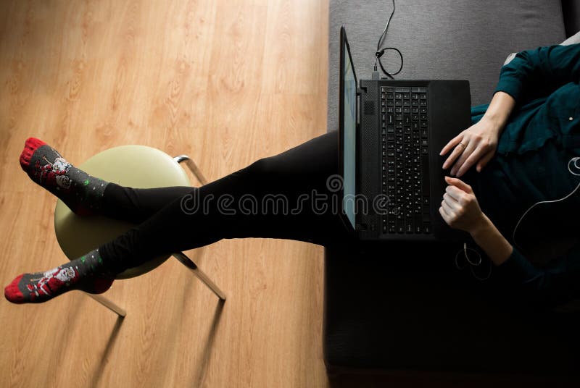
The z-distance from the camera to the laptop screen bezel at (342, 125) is 113.8 centimetres.
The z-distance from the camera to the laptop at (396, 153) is 135.0 centimetres.
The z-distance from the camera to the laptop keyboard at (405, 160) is 134.3 centimetres.
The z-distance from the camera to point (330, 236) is 131.1 centimetres.
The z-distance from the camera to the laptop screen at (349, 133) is 128.4 centimetres.
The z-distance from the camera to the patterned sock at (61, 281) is 136.6 centimetres.
